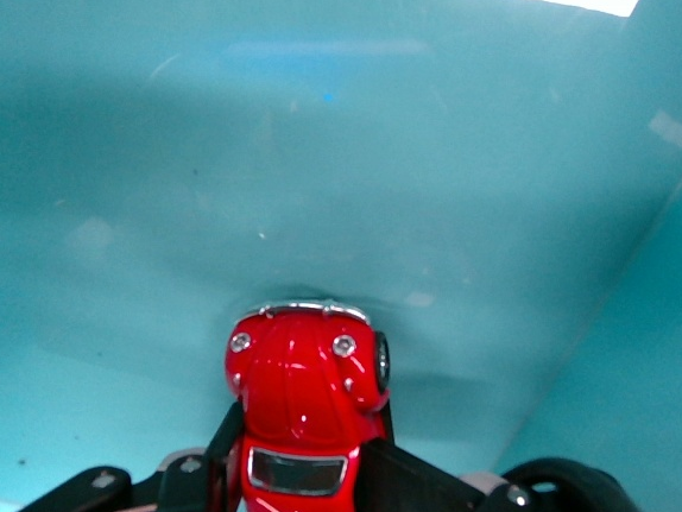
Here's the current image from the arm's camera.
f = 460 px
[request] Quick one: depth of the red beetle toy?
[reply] Close to 5.1in.
